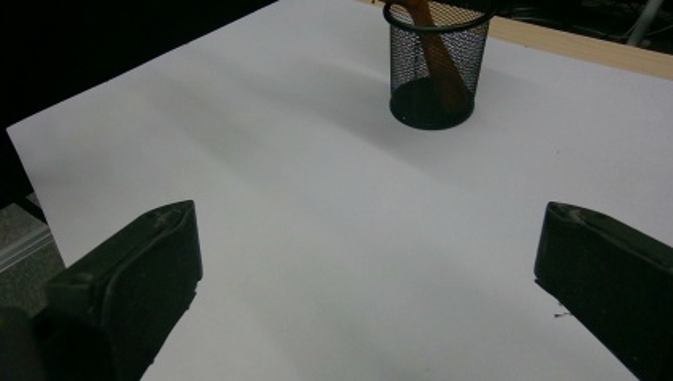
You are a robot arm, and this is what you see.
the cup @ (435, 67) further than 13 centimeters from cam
Yep

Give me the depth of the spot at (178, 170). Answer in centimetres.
33.7 centimeters

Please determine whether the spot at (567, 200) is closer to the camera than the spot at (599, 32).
Yep

